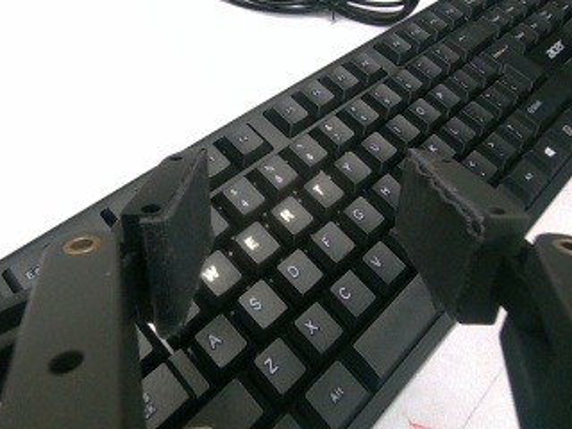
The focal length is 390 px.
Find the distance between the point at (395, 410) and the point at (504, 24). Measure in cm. Approx. 23.9 centimeters
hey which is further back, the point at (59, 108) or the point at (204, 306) The point at (59, 108)
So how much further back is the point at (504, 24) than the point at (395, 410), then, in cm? Approx. 10.1 centimeters
